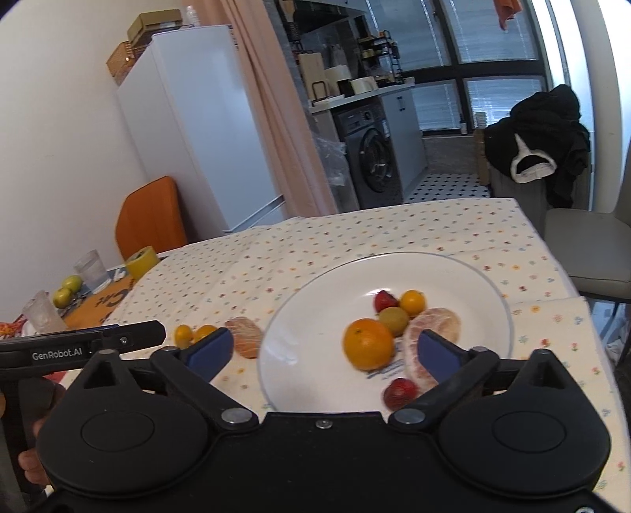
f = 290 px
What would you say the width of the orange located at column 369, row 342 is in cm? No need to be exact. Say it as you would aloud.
Four centimetres
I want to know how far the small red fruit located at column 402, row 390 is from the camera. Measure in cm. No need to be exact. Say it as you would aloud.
Eighteen centimetres
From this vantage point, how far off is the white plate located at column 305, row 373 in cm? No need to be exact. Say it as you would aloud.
Twenty-four centimetres
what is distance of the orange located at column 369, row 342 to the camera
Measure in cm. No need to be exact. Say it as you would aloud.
Twenty-two centimetres
